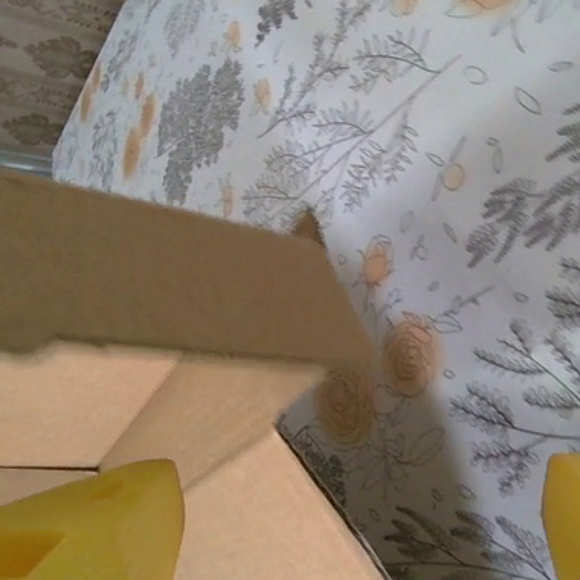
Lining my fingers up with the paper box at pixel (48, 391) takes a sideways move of 11.4cm to the left.
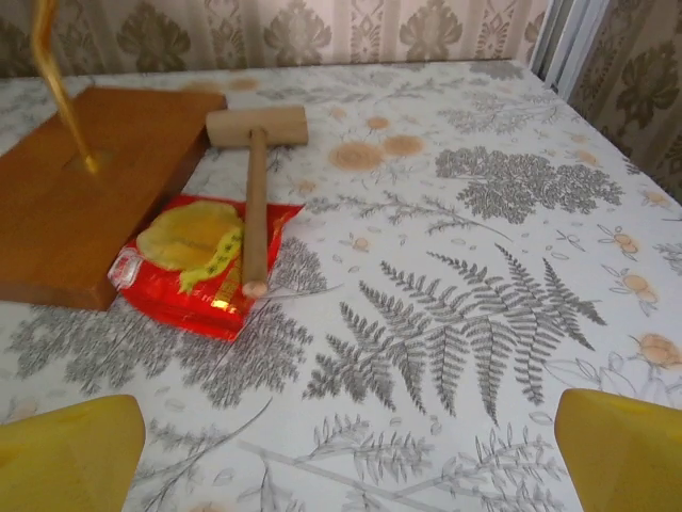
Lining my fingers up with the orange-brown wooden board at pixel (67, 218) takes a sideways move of 15.7cm to the left.
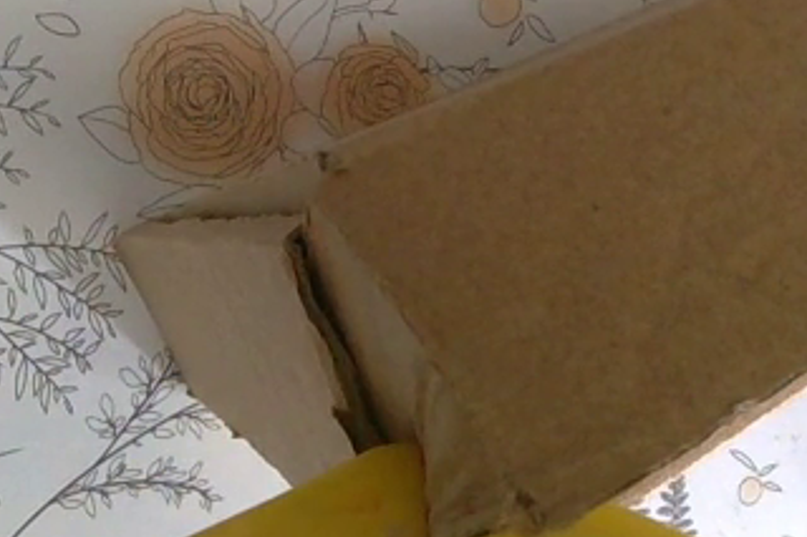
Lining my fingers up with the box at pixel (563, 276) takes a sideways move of 1.0cm to the right.
